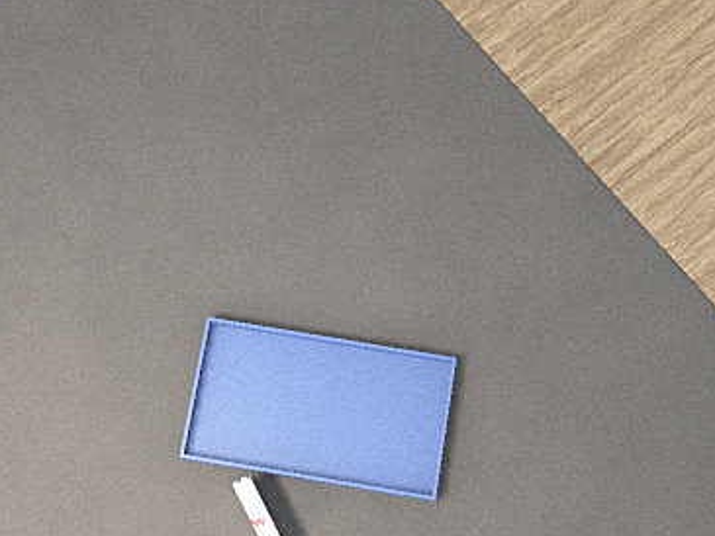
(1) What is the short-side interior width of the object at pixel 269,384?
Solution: roughly 9 cm
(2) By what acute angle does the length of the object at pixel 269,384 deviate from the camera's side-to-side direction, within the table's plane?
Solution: roughly 9 degrees
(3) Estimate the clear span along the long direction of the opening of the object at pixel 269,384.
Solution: roughly 17 cm
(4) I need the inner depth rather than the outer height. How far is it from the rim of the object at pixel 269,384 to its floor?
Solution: roughly 1 cm
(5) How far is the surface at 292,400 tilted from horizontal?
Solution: roughly 0 degrees
